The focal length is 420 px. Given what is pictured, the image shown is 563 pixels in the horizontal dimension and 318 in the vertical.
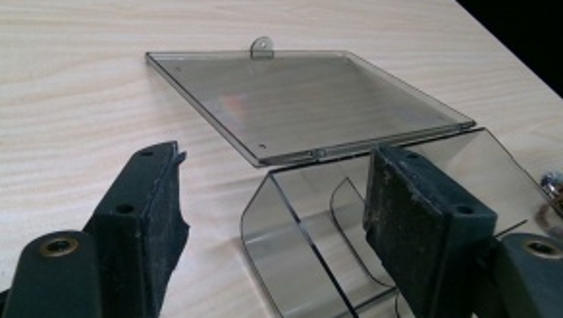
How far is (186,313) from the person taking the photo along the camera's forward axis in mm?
166

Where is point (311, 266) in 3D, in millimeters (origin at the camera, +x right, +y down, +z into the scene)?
(11, 41, 159)

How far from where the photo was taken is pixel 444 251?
0.078 meters

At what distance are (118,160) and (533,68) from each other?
1.981 feet

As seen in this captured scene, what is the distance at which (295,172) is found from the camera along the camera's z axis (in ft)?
0.607

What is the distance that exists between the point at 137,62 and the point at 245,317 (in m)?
0.163

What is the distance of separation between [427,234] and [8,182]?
16.7 cm

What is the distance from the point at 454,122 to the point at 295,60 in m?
0.123

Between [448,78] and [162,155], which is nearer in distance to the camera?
[162,155]

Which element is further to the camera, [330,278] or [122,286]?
[330,278]

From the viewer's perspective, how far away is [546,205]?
0.857 ft

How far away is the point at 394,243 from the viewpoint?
96mm

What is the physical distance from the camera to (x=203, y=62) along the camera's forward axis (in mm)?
276

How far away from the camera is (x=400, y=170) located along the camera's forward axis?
0.095 metres

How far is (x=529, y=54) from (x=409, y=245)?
632 mm

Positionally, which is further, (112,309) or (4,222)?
(4,222)

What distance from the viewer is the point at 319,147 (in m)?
0.200

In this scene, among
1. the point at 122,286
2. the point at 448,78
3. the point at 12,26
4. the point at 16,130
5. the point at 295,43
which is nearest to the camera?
the point at 122,286

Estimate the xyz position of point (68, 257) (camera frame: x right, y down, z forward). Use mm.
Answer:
(-35, 16, 66)

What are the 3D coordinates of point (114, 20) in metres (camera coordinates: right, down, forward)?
(-0.108, -0.090, 0.265)

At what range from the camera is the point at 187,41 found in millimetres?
285

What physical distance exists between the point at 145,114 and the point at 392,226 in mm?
168

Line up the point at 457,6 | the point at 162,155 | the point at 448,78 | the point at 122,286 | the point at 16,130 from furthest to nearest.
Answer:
the point at 457,6
the point at 448,78
the point at 16,130
the point at 162,155
the point at 122,286
